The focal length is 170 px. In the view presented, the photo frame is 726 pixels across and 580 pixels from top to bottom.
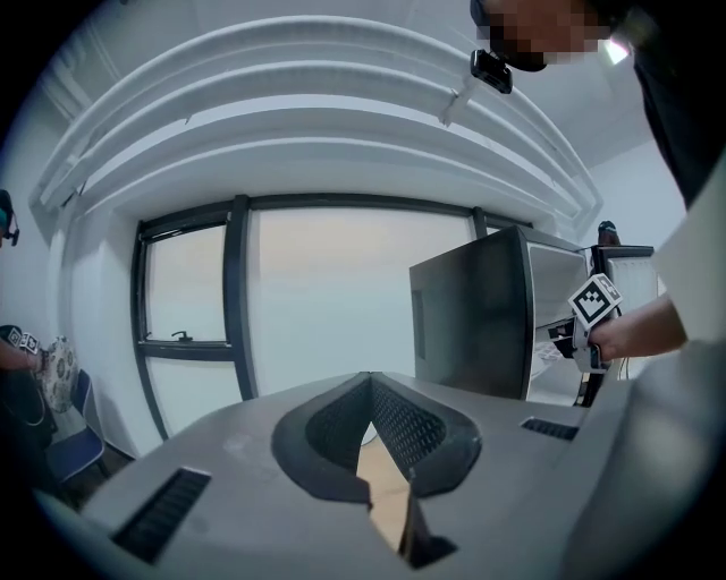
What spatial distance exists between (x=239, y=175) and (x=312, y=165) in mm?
380

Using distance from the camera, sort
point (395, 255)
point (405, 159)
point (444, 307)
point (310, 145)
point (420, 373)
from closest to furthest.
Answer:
point (444, 307) < point (420, 373) < point (310, 145) < point (405, 159) < point (395, 255)

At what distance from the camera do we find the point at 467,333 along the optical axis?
11.13 inches

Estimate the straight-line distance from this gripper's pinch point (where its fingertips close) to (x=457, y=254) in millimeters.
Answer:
278

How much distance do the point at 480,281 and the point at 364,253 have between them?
31.15 inches

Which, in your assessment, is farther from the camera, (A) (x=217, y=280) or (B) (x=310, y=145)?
(A) (x=217, y=280)

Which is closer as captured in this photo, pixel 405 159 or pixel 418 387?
pixel 418 387

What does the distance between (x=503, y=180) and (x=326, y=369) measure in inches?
70.41

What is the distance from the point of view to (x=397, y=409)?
8.1cm

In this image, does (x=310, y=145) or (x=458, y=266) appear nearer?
(x=458, y=266)

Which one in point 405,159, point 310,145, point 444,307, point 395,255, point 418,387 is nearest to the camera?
point 418,387

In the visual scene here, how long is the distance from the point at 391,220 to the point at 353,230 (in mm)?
264

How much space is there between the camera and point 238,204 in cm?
79.0

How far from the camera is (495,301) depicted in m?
0.224

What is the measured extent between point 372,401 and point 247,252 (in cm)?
106.5

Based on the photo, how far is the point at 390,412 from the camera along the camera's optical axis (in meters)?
0.085

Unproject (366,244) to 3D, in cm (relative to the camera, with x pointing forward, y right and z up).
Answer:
(100.1, 0.9, 27.0)

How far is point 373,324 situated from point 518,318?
0.811 meters

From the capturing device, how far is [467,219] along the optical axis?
118.8 centimetres

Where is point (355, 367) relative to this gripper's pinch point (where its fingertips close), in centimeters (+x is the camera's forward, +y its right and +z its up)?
(81.3, -6.4, -39.3)

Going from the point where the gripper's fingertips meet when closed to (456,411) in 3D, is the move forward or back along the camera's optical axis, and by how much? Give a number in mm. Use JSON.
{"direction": "back", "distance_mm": 51}

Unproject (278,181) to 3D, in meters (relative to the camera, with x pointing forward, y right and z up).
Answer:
(0.773, -0.466, 0.577)

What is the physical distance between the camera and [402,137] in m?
0.750

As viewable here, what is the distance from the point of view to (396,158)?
750 millimetres

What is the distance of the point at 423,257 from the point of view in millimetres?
1066

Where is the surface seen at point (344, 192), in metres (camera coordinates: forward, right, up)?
(0.949, -0.128, 0.588)

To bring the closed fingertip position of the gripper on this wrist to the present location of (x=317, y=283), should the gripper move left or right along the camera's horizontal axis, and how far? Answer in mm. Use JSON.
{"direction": "left", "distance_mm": 275}
